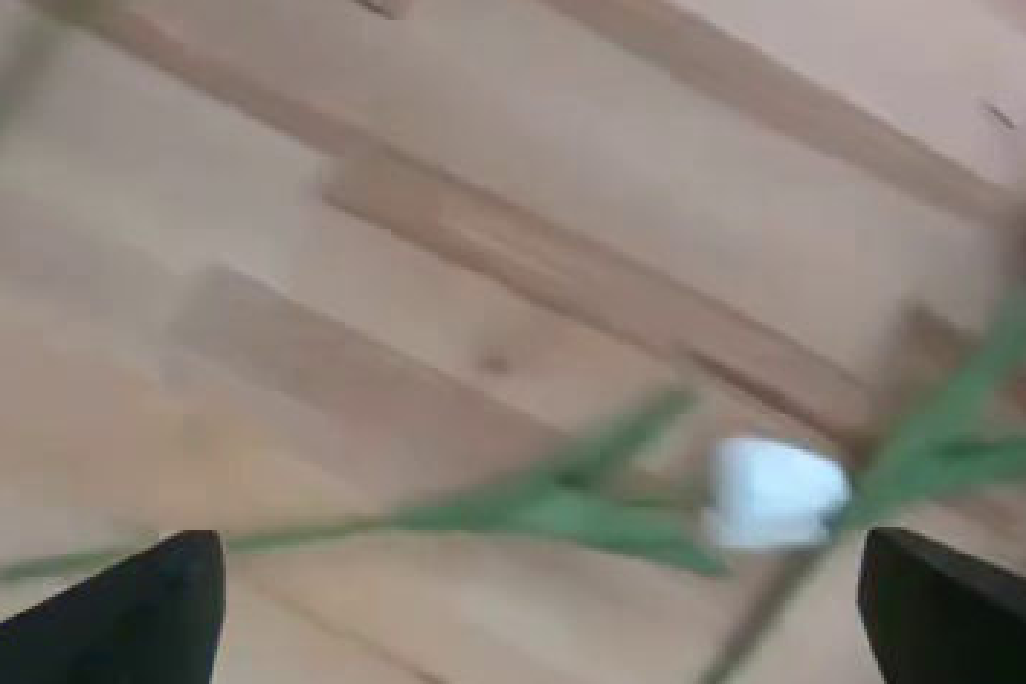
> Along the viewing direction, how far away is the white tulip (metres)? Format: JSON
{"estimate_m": 0.312}
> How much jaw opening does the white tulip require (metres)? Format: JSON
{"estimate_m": 0.046}
